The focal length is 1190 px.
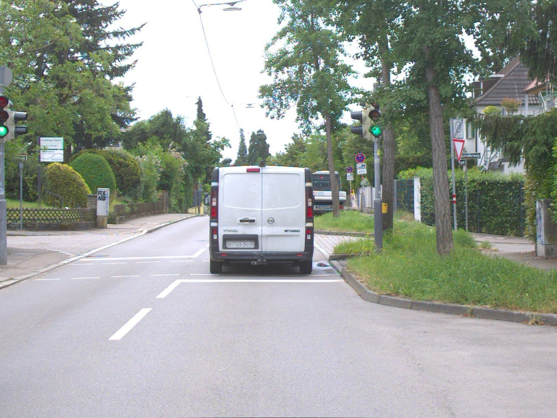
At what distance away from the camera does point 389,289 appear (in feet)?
51.8

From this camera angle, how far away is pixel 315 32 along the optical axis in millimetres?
43298

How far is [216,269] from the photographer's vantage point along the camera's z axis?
905 inches

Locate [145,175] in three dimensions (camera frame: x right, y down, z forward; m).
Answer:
(-6.53, -1.63, 58.44)

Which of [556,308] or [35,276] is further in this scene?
[35,276]

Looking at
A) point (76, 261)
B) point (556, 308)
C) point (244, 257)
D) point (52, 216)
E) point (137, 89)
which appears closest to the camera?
point (556, 308)

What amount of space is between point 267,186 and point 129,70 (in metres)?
49.8

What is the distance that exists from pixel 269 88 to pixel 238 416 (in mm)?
35684

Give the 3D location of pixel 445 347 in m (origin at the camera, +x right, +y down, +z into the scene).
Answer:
(1.60, 1.32, 11.42)

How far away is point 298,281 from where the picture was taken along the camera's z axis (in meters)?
19.9

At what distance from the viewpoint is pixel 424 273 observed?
15660 millimetres

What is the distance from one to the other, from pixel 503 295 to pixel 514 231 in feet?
82.4

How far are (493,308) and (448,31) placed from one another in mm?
4529

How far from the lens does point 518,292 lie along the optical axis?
13.7m

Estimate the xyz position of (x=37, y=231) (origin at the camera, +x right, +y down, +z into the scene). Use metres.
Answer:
(-7.90, 0.74, 39.06)

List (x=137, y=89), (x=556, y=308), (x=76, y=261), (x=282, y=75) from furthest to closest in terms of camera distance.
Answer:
(x=137, y=89), (x=282, y=75), (x=76, y=261), (x=556, y=308)

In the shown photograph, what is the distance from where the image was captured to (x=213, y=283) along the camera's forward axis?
759 inches

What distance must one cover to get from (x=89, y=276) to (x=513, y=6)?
31.1 feet

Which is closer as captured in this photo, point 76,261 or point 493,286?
point 493,286

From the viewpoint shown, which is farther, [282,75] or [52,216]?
[282,75]

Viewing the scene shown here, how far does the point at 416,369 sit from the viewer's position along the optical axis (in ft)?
33.4

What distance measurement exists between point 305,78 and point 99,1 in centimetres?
2897

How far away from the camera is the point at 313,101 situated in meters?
42.3
